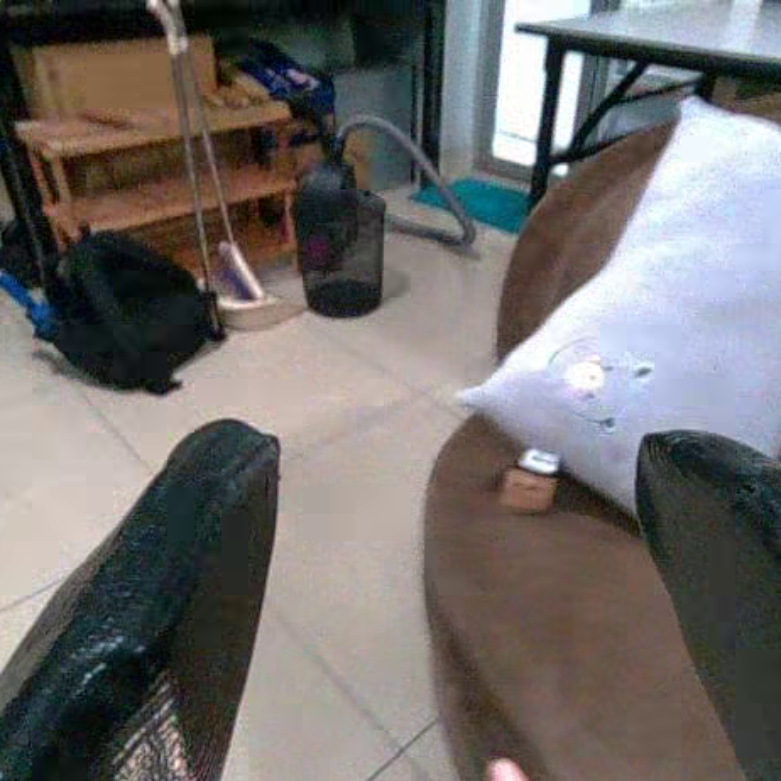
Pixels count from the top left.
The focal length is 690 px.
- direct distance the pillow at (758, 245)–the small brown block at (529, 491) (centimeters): 29.1
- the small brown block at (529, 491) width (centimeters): 4.7
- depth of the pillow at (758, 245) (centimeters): 59.0
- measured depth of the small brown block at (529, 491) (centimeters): 62.3
